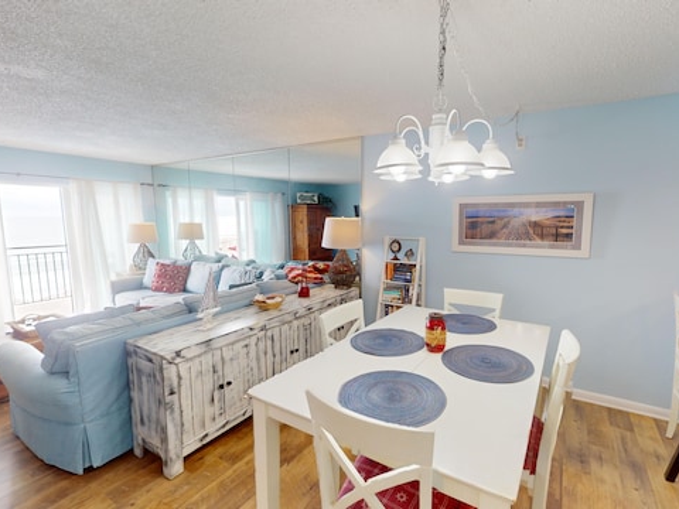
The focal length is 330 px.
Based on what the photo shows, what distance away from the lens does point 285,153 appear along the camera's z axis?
3879 millimetres

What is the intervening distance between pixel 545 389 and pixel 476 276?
1.05m

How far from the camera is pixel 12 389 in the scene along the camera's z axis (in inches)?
88.7

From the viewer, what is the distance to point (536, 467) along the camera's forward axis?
1167mm

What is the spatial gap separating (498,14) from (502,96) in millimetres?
961

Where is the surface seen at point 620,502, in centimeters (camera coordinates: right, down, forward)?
(140, 124, 151)

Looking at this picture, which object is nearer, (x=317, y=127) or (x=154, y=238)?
(x=317, y=127)

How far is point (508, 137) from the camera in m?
2.52

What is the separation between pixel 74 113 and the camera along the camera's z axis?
2.88m

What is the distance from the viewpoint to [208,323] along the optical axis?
228 cm

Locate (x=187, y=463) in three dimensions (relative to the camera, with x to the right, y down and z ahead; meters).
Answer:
(-0.86, 1.21, 2.06)

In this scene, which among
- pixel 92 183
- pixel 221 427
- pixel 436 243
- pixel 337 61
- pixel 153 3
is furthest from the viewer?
pixel 92 183

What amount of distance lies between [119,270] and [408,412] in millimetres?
5377

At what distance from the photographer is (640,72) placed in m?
1.67

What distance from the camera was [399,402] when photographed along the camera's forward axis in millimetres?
1171

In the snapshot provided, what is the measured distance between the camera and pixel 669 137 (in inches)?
77.1

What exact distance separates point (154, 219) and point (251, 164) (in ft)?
7.40

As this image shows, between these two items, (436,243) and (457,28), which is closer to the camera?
(457,28)

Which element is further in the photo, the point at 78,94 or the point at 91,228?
the point at 91,228

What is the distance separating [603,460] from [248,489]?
201 cm

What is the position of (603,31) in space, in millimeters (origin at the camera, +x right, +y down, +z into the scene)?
(1158, -974, 1332)

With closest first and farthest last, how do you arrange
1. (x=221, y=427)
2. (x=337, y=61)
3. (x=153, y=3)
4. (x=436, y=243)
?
(x=153, y=3) < (x=337, y=61) < (x=221, y=427) < (x=436, y=243)

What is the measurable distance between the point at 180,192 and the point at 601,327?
5.40m
